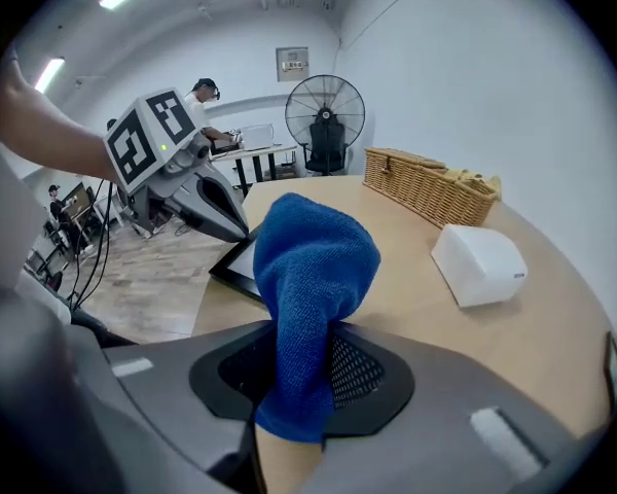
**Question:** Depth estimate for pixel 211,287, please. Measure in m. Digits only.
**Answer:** 0.163

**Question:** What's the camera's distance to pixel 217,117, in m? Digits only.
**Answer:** 1.800

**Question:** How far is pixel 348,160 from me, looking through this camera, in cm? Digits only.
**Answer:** 213.2

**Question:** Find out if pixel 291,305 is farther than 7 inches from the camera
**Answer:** No.

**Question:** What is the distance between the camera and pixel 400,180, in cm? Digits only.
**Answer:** 29.3

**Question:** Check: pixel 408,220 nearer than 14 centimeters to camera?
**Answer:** No.

